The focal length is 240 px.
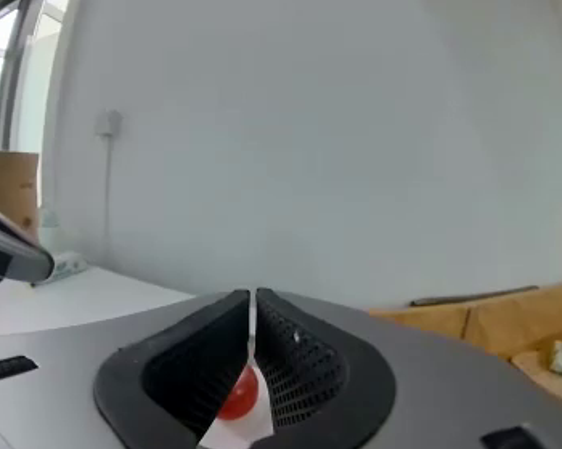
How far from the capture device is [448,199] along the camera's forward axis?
702 mm

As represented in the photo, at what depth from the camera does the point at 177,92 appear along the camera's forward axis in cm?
65.7

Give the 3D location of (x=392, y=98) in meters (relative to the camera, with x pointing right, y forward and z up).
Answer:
(0.345, 0.640, 0.362)

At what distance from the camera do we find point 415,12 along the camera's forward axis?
56.8 cm

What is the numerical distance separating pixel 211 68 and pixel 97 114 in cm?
48.2

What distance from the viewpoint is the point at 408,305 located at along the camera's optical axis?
0.772 metres

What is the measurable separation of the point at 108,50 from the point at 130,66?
0.153 m

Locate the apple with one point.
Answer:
(236, 395)

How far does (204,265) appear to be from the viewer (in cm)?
76.4

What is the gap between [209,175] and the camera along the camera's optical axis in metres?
0.709

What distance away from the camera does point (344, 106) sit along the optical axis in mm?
651

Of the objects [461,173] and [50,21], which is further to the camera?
[50,21]

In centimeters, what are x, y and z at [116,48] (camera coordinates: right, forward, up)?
(-60.7, 62.4, 63.4)

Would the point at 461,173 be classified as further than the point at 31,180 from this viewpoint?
No

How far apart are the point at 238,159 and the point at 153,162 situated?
0.294 meters

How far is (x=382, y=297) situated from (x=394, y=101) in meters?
0.604

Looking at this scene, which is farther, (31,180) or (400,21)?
(31,180)

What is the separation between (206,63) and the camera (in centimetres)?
63.2
